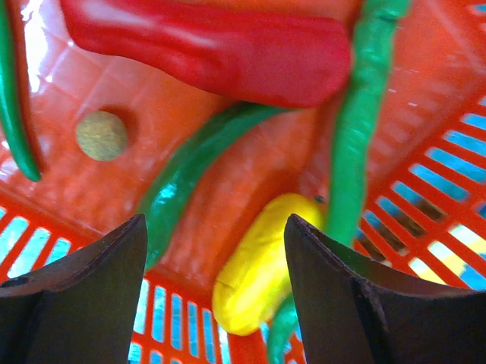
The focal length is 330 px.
How far in front of the end effector tip, along its axis, is the red chilli near (x=218, y=49)?
A. 5.8 cm B. 21.8 cm C. 42.3 cm D. 11.2 cm
A
State the lateral offset of the red chilli near (x=218, y=49) with respect to the gripper tips.
Right by 0.1 cm
